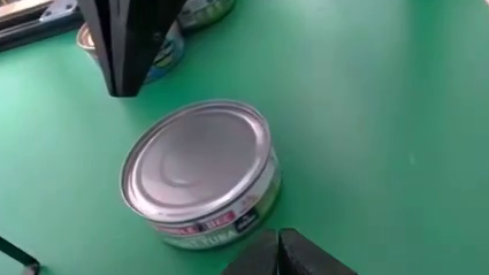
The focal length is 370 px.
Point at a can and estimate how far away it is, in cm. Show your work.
Location: (201, 175)
Edge pixels: (153, 227), (263, 117)
Apparent size = sqrt((263 - 153)^2 + (227 - 117)^2) = 156 px
True size: about 8.0 cm
Distance from the camera = focal length * true size / apparent size = 370 * 8.0 / 156 = 19.0 cm
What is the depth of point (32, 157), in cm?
30.1
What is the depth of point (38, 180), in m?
0.279
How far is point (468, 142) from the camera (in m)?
0.193
